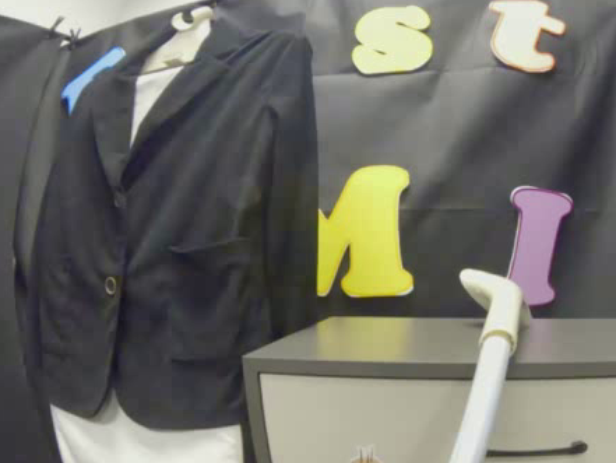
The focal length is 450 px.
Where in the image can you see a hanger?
(183, 35)

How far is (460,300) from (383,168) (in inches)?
15.70

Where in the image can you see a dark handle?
(538, 451)

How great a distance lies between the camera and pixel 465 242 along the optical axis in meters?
0.987

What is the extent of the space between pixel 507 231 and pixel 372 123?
44.9cm

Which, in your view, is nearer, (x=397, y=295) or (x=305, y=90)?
(x=305, y=90)

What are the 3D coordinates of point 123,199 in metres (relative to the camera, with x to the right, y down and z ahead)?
(-0.253, -0.060, 0.565)

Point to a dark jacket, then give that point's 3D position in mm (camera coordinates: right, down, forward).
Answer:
(183,224), at (-161, -16, 559)

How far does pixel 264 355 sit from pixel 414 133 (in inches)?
31.59

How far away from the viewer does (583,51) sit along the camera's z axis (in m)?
1.008

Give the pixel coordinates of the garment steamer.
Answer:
[492,308]

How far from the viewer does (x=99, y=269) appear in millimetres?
557

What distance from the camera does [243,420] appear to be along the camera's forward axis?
496 millimetres

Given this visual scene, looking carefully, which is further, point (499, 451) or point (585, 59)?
point (585, 59)

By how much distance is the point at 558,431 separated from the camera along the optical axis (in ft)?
1.000

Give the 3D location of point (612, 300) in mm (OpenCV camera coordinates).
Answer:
(713, 169, 877)

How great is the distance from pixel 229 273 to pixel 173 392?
0.584 feet

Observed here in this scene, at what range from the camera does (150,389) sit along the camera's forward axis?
51.1 cm

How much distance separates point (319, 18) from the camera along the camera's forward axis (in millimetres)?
1178

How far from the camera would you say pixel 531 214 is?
964mm

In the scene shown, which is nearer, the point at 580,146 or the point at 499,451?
the point at 499,451
